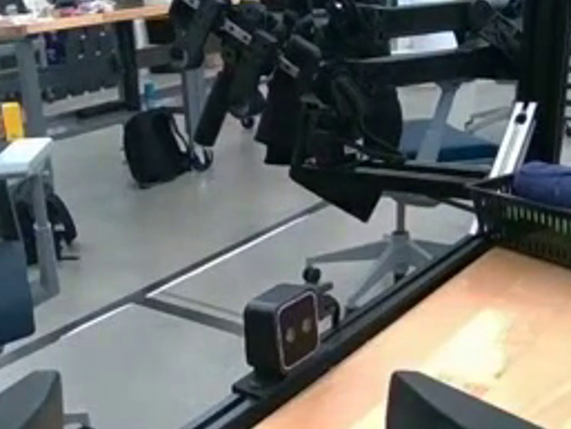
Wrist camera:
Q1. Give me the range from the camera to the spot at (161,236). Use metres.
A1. Roughly 3.54 m from the viewpoint.

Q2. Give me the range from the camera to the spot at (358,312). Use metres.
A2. Roughly 0.57 m from the viewpoint.

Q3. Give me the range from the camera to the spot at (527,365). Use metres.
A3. Roughly 0.49 m from the viewpoint.

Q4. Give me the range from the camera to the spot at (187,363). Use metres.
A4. Roughly 2.30 m from the viewpoint.

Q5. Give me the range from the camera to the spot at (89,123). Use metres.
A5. Roughly 4.56 m from the viewpoint.

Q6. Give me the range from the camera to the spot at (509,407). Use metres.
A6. Roughly 0.44 m from the viewpoint.

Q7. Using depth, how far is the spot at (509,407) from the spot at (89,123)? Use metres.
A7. 4.40 m

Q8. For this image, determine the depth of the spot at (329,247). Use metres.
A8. Looks like 3.28 m.

